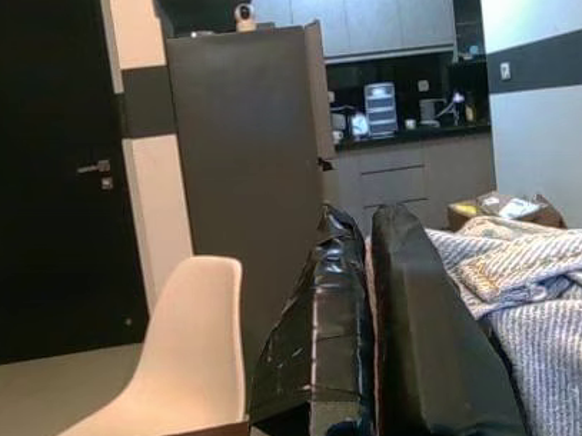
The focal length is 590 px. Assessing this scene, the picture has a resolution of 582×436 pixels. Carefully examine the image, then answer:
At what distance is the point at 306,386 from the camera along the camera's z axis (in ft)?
0.219

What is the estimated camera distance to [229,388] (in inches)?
43.86

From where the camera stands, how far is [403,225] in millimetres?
88

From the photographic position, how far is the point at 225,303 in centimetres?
111.5

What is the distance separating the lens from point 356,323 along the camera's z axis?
7.3 cm

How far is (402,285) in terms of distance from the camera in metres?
0.075
